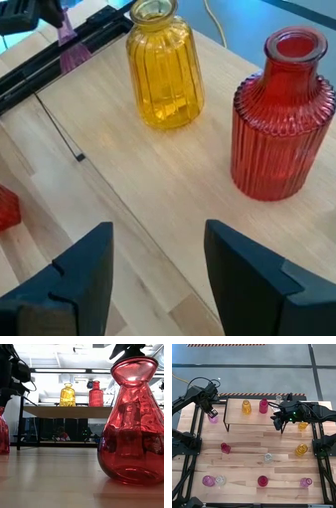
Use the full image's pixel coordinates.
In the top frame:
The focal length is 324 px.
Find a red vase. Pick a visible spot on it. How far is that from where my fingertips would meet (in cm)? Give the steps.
Where the fingertips would meet: at (161, 233), depth ≈ 10.9 cm
Red vase: at (282, 113), depth ≈ 18.9 cm
Forward = object depth - fingertip depth = 18.9 - 10.9 = 8.0 cm
Right of the fingertips ≈ 8.0 cm
Down from the fingertips ≈ -5.7 cm
Distance = √(forward² + right² + down²) = √(8.0² + 8.0² + (-5.7)²) = 12.7 cm
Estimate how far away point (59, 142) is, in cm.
54.7
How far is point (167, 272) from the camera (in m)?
0.395
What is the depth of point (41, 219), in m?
0.476
